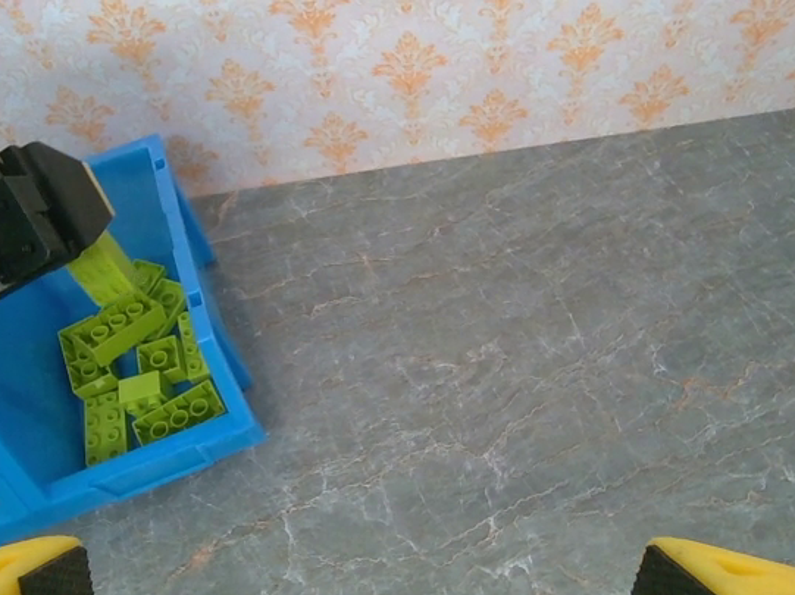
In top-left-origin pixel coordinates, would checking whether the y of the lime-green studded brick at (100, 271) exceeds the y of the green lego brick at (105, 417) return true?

No.

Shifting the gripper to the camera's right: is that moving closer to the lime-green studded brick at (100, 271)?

No.

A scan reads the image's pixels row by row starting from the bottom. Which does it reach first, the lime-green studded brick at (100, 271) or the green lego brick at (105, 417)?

The green lego brick.

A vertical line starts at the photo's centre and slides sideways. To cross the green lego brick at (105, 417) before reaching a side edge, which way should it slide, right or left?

Left.

